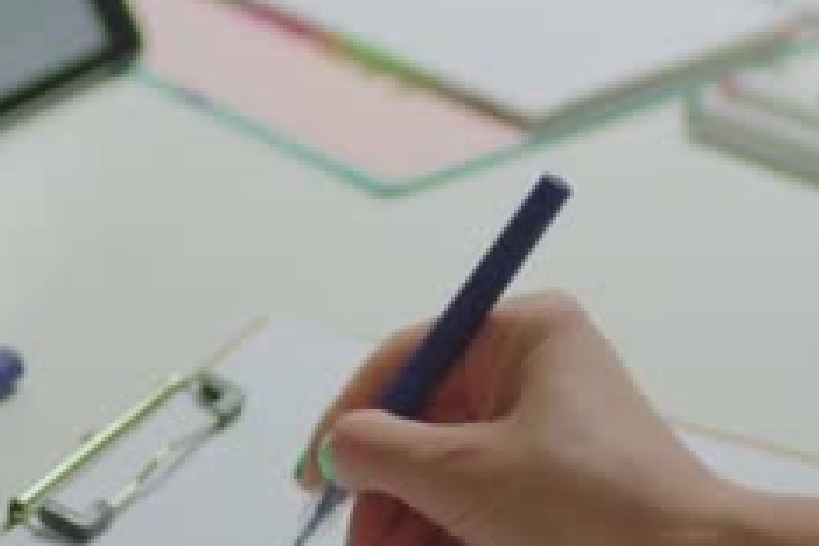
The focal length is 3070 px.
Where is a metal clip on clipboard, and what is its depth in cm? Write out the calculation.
Position in the image: (145, 477)
Opposite edges: (8, 523), (239, 386)
Size in the image = sqrt((239 - 8)^2 + (523 - 386)^2) = 269 px
Actual size: about 7.4 cm
Distance = focal length * actual size / size in the image = 3070 * 7.4 / 269 = 84.5 cm
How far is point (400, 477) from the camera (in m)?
0.823
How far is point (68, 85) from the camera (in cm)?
107.4
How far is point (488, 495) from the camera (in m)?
0.817
